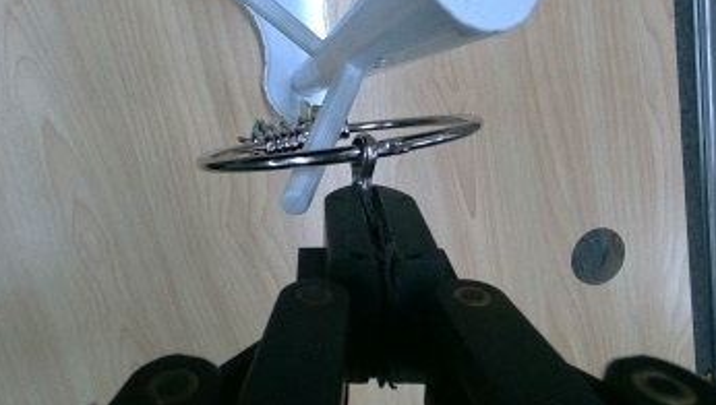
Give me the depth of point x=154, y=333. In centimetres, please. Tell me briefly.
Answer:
Point x=154, y=333 appears at a camera distance of 32.9 cm.
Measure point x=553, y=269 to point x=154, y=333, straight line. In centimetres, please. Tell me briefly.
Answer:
The distance of point x=553, y=269 from point x=154, y=333 is about 32.6 cm.
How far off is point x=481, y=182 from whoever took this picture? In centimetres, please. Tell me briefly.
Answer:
The camera sees point x=481, y=182 at a depth of 36.3 cm.
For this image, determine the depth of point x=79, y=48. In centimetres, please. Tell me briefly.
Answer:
Point x=79, y=48 lies at roughly 28.7 cm from the camera.
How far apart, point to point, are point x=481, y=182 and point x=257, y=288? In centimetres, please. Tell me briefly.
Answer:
Point x=481, y=182 and point x=257, y=288 sit about 19.3 cm from each other.
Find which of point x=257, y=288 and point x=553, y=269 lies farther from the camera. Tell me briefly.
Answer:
Between point x=257, y=288 and point x=553, y=269, the more distant from the lens is point x=553, y=269.
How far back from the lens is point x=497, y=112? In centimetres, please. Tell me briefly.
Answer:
Point x=497, y=112 has a depth from the camera of 35.6 cm.
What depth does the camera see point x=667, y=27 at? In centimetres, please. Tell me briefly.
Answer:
The z-distance from the camera to point x=667, y=27 is 37.7 cm.
